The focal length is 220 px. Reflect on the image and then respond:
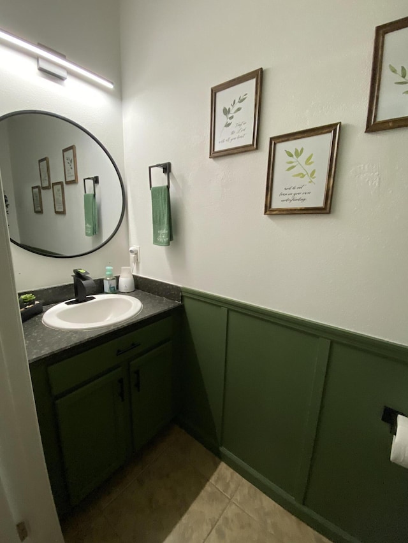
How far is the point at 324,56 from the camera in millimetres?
771

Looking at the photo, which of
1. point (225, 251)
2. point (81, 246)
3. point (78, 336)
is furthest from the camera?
point (81, 246)

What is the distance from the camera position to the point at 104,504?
110cm

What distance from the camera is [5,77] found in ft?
3.39

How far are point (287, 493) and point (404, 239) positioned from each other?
4.23 ft

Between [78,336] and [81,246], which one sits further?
[81,246]

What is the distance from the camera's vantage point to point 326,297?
879 mm

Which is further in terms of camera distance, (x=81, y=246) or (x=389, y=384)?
(x=81, y=246)

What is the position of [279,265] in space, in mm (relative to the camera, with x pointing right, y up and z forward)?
(332, 25, 972)

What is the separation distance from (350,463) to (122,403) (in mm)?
1049

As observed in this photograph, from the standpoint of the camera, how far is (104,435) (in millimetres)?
1073

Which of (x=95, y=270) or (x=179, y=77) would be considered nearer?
(x=179, y=77)

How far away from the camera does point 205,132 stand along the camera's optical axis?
1097 mm

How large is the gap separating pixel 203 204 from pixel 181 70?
0.69 metres

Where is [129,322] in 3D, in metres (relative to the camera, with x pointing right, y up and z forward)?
(-0.36, -0.25, 1.08)

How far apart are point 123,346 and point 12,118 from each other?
1244 millimetres

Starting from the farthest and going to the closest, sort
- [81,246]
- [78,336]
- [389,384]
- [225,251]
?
1. [81,246]
2. [225,251]
3. [78,336]
4. [389,384]

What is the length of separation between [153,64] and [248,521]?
2.43 m

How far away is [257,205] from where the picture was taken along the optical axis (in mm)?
988

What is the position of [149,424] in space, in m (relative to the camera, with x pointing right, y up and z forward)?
(-0.32, -0.89, 1.29)

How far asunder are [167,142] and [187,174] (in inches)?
9.5

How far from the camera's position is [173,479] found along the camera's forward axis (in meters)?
1.22

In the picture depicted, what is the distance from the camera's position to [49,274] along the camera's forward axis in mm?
1296
